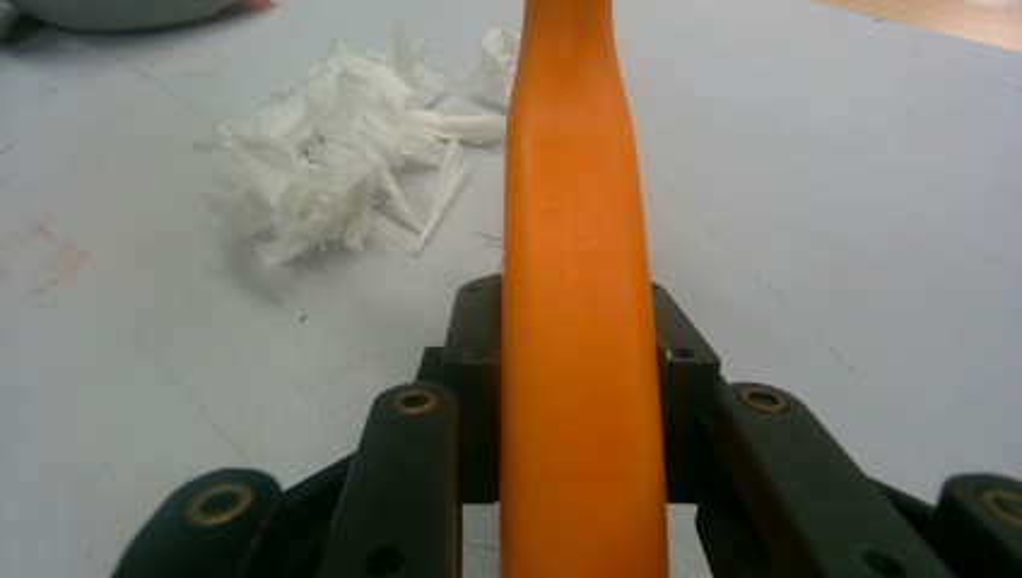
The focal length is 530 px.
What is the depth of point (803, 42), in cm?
29.7
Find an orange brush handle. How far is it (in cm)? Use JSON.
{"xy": [584, 523], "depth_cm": 6.7}
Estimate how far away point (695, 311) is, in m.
0.193
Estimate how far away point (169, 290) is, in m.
0.209
